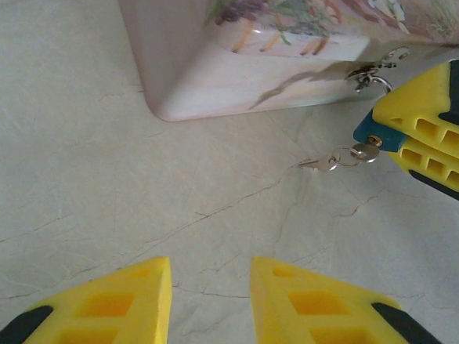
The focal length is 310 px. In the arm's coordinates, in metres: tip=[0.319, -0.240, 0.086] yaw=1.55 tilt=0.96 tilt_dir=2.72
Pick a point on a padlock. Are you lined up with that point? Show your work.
Padlock: pixel (369, 132)
Where the gripper would land, going straight down: (143, 278)
Error right in the image: about 0.105 m
Error up in the image: about 0.076 m
Image right, in the arm's axes = (cos(yaw), sin(yaw)) = (cos(1.55), sin(1.55)) = (0.021, 1.000)
Image up, in the arm's axes = (-sin(yaw), cos(yaw)) = (-1.000, 0.021)
Move = error right * image right + error up * image up = 0.105 * (0.021, 1.000) + 0.076 * (-1.000, 0.021) = (-0.074, 0.107) m
Goal = tip + move = (0.319, -0.240) + (-0.074, 0.107) = (0.245, -0.133) m
Length of the move = sqrt((-0.074)^2 + 0.107^2) = 0.130 m
Lined up (within 0.02 m)? 0.130 >= 0.02, so no
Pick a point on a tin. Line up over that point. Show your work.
Tin: pixel (276, 38)
Where the gripper would land, going straight down: (143, 278)
Error right in the image: about 0.017 m
Error up in the image: about 0.083 m
Image right, in the arm's axes = (cos(yaw), sin(yaw)) = (cos(1.55), sin(1.55)) = (0.021, 1.000)
Image up, in the arm's axes = (-sin(yaw), cos(yaw)) = (-1.000, 0.021)
Move = error right * image right + error up * image up = 0.017 * (0.021, 1.000) + 0.083 * (-1.000, 0.021) = (-0.083, 0.019) m
Goal = tip + move = (0.319, -0.240) + (-0.083, 0.019) = (0.236, -0.221) m
Length of the move = sqrt((-0.083)^2 + 0.019^2) = 0.085 m
Lined up before moving (within 0.02 m)? 0.085 >= 0.02, so no
